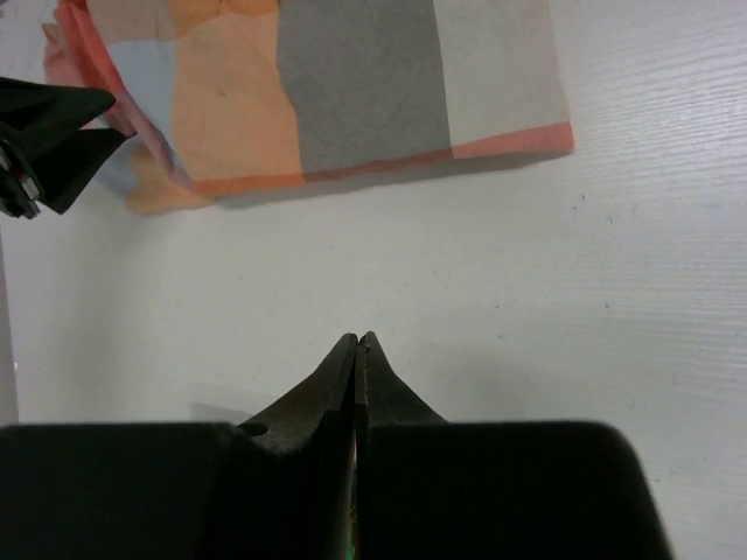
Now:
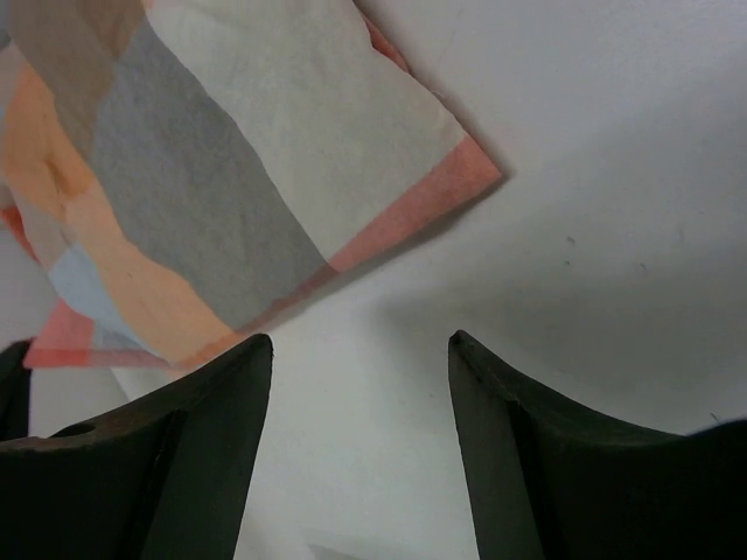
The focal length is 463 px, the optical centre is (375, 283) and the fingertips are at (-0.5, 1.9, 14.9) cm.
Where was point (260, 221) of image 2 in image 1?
[417, 104]
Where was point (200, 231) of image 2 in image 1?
[359, 89]
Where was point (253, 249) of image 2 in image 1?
[396, 118]
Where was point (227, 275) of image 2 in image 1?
[351, 128]
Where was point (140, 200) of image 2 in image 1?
[321, 46]
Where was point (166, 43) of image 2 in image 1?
out of view
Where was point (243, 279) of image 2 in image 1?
[365, 135]
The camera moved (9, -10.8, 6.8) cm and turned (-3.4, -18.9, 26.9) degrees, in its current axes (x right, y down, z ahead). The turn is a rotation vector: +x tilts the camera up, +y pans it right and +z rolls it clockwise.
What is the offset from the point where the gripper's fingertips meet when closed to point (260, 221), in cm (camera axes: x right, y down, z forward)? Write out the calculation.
Match in image 1: (417, 104)
Lens distortion: small
Without the rotation = (417, 104) rotated by (3.4, 18.9, -26.9) degrees = (475, 25)
Disparity in x = 475 - 260 = 215 px
Pixels from centre = 475 - 375 = 100 px
Depth = (focal length * move right - pixels from centre * move ahead) / disparity = (463 * 9 - 100 * 6.8) / 215 = (4167 - 680) / 215 = 3487 / 215 = 16.2 cm
Right of the camera = (x - centre x) * depth / focal length = (260 - 375) * 16.2 / 463 = -4.0 cm
Down from the camera = (y - centre y) * depth / focal length = (221 - 283) * 16.2 / 463 = -2.2 cm
Offset = (right, down, depth) - fingertips = (-4.0, -2.2, 16.2) - (-0.5, 1.9, 14.9) = (-3.5, -4.1, 1.3) cm
Between the fingers? no
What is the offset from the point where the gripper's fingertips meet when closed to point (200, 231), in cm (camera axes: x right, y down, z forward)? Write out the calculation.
Match in image 1: (359, 89)
Lens distortion: small
Without the rotation = (359, 89) rotated by (3.4, 18.9, -26.9) degrees = (413, 48)
Disparity in x = 413 - 200 = 213 px
Pixels from centre = 413 - 375 = 38 px
Depth = (focal length * move right - pixels from centre * move ahead) / disparity = (463 * 9 - 38 * 6.8) / 213 = (4167 - 258.4) / 213 = 3908.6 / 213 = 18.4 cm
Right of the camera = (x - centre x) * depth / focal length = (200 - 375) * 18.4 / 463 = -7.0 cm
Down from the camera = (y - centre y) * depth / focal length = (231 - 283) * 18.4 / 463 = -2.1 cm
Offset = (right, down, depth) - fingertips = (-7.0, -2.1, 18.4) - (-0.5, 1.9, 14.9) = (-6.5, -4.0, 3.5) cm
Between the fingers? no
